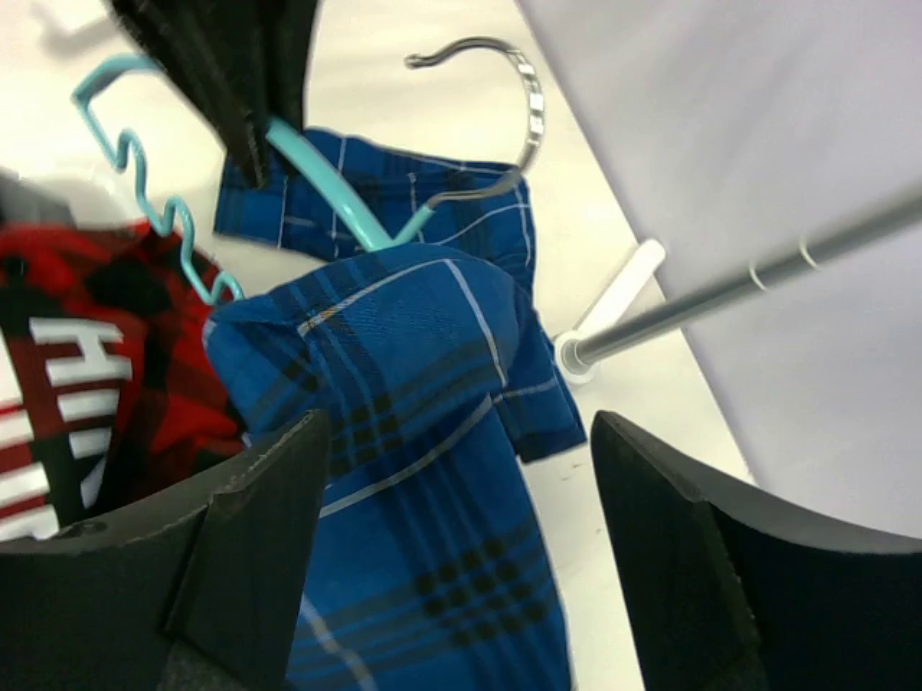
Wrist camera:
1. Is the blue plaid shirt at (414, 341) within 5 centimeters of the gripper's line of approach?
Yes
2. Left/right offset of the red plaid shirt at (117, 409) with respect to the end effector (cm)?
14.2 centimeters left
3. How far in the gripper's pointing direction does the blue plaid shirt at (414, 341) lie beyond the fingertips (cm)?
4.8 centimeters
